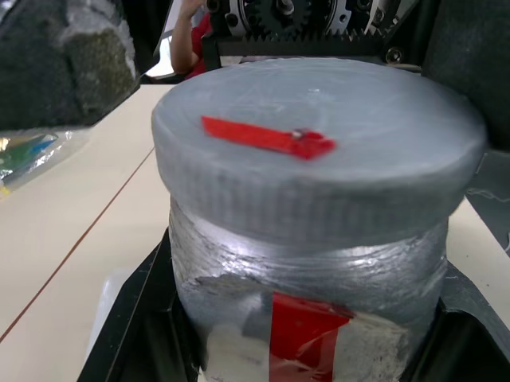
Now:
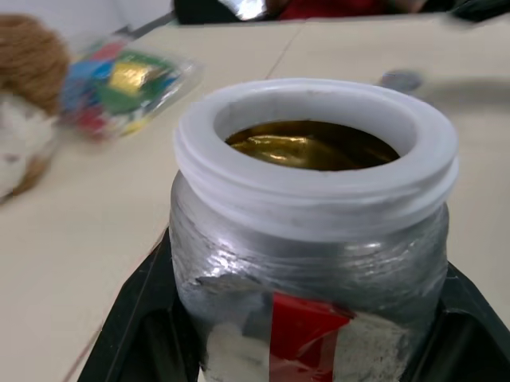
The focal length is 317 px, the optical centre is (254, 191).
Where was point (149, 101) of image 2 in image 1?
[10, 170]
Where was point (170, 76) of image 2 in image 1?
[41, 141]
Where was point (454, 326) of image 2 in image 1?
on the gripper
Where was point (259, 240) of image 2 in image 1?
moved
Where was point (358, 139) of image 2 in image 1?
out of view
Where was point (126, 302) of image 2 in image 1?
on the gripper
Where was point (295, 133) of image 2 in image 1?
out of view
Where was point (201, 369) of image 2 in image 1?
on the gripper
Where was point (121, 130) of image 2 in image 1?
out of view
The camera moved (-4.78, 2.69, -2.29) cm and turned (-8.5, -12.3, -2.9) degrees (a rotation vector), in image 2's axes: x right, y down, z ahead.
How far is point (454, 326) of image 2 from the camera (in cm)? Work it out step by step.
In image 1: it moves with the camera, so can't triangulate
Depth ≈ 5.9 cm
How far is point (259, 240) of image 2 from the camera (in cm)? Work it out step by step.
In image 1: it moved, so can't triangulate
Depth ≈ 5.2 cm
